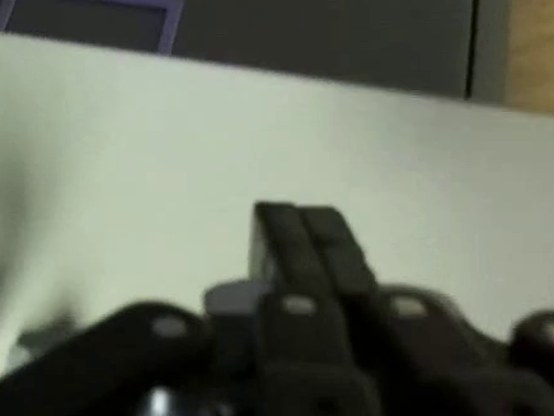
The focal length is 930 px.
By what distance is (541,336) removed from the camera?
131mm

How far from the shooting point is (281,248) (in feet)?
0.512

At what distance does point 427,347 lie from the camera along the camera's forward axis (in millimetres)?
127

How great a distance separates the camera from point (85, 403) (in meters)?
0.108
